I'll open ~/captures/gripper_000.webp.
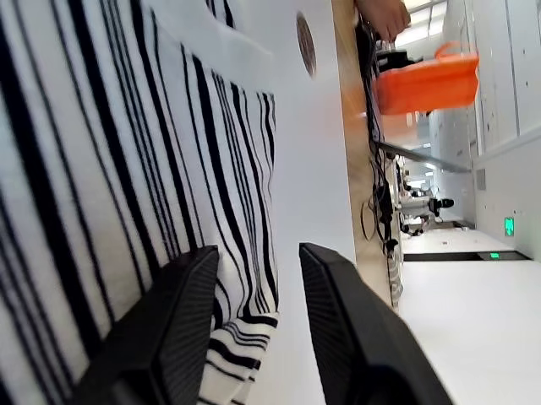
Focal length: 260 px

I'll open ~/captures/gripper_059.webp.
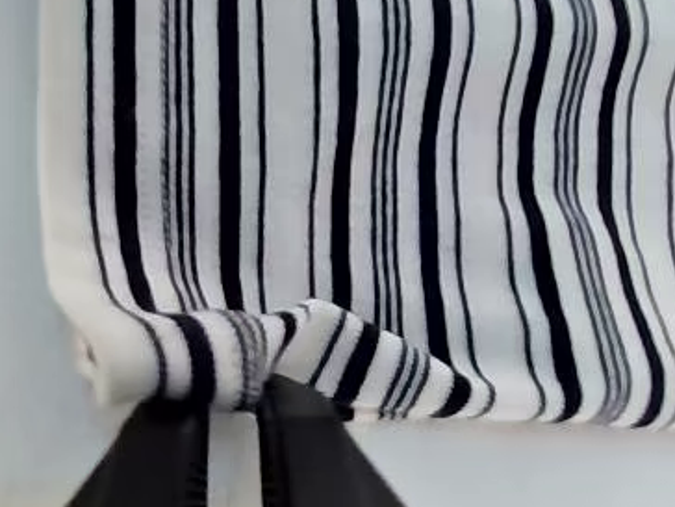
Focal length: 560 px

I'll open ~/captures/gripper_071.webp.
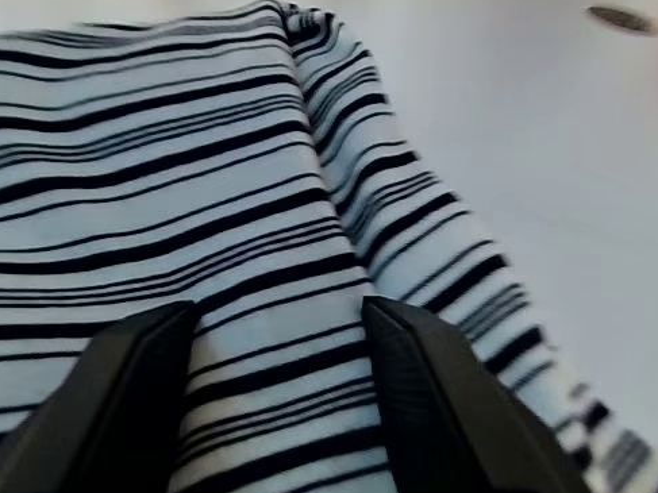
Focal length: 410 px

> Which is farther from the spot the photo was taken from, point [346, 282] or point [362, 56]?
point [362, 56]
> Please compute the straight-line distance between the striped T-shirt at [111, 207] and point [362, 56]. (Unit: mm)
116
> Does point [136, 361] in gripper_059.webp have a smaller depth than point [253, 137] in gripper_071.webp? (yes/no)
yes
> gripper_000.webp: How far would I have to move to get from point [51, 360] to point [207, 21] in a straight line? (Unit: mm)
132
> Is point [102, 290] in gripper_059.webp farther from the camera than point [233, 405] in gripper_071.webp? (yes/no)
yes
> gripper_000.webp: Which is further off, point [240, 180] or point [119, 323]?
point [240, 180]
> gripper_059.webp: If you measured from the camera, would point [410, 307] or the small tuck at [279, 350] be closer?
small tuck at [279, 350]
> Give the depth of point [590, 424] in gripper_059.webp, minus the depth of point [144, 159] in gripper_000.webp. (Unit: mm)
48
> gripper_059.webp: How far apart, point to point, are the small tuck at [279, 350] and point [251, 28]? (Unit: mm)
76
